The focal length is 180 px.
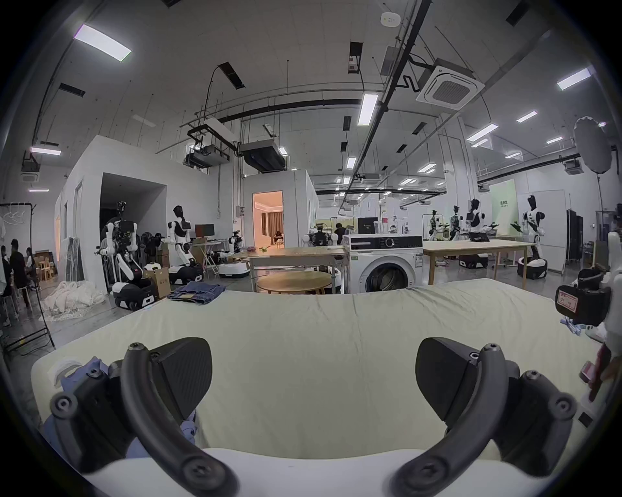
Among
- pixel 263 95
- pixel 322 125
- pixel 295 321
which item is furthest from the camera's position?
pixel 322 125

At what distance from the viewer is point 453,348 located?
6.6 centimetres

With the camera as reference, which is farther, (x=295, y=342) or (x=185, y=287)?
(x=185, y=287)

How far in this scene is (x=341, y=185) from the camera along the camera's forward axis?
8.744 meters

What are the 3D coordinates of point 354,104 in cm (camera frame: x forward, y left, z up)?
(305.7, -91.7, 307.3)

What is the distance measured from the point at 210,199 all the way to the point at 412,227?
7944 mm

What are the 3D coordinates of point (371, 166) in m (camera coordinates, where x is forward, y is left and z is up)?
(8.495, -3.080, 4.205)

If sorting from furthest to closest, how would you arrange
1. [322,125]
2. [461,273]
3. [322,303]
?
[322,125]
[461,273]
[322,303]

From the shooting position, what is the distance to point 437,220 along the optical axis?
5.493 m

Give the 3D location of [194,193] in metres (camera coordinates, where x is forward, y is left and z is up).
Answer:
(4.683, 3.511, 1.694)

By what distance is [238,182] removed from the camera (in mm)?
5859

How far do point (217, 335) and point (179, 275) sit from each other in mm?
3151

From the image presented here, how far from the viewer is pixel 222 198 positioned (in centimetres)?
558.6

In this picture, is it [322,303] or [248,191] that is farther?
[248,191]

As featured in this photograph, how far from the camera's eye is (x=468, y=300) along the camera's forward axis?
0.605 meters

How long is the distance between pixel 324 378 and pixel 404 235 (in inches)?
47.14

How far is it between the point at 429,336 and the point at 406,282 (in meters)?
0.940

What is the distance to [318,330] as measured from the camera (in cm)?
56.8

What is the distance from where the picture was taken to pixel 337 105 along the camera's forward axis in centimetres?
497.9

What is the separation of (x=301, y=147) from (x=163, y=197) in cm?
653.8

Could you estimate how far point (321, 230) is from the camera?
2757mm

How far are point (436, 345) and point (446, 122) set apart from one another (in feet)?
22.002

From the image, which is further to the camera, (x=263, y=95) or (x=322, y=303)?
(x=263, y=95)
